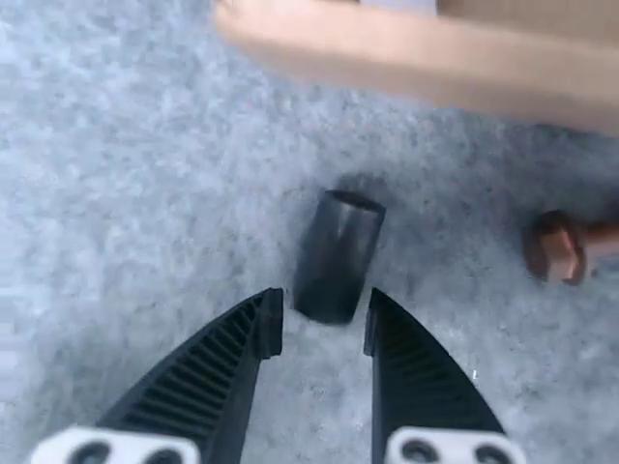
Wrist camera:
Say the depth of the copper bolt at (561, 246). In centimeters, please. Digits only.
10.8

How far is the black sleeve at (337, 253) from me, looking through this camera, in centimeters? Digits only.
11.5

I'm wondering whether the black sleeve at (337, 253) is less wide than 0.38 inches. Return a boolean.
False

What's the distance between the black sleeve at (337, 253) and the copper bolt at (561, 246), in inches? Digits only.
2.2

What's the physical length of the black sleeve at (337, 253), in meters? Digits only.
0.037

